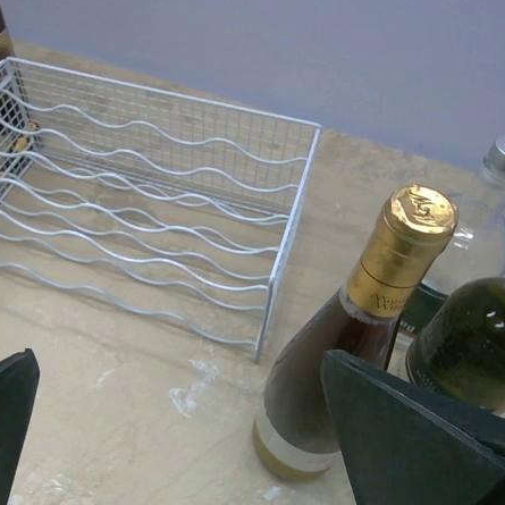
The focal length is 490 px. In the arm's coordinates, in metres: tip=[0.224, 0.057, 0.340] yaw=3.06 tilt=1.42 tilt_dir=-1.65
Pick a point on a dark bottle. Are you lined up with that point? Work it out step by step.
Dark bottle: at (487, 352)
Where the gripper would land if lowered vertically: below the picture
Offset right in the picture: about 0.182 m
Offset up in the picture: about 0.066 m
Picture right, in the arm's axes = (cos(yaw), sin(yaw)) = (cos(3.06), sin(3.06)) = (-0.997, 0.082)
Picture up, in the arm's axes = (-sin(yaw), cos(yaw)) = (-0.082, -0.997)
Move = offset right * picture right + offset up * picture up = 0.182 * (-0.997, 0.082) + 0.066 * (-0.082, -0.997) = (-0.187, -0.051) m
New position = tip + move = (0.224, 0.057) + (-0.187, -0.051) = (0.037, 0.006) m
Distance to move = sqrt((-0.187)^2 + (-0.051)^2) = 0.194 m
Lined up (within 0.02 m)? 0.194 >= 0.02, so no
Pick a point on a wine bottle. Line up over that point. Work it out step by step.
Wine bottle: at (350, 326)
Where the gripper would land if lowered vertically: below the picture
Offset right in the picture: about 0.086 m
Offset up in the picture: about 0.060 m
Picture right, in the arm's axes = (cos(yaw), sin(yaw)) = (cos(3.06), sin(3.06)) = (-0.997, 0.082)
Picture up, in the arm's axes = (-sin(yaw), cos(yaw)) = (-0.082, -0.997)
Move = offset right * picture right + offset up * picture up = 0.086 * (-0.997, 0.082) + 0.060 * (-0.082, -0.997) = (-0.091, -0.053) m
New position = tip + move = (0.224, 0.057) + (-0.091, -0.053) = (0.133, 0.004) m
Distance to move = sqrt((-0.091)^2 + (-0.053)^2) = 0.105 m
Lined up already (within 0.02 m)? 0.105 >= 0.02, so no
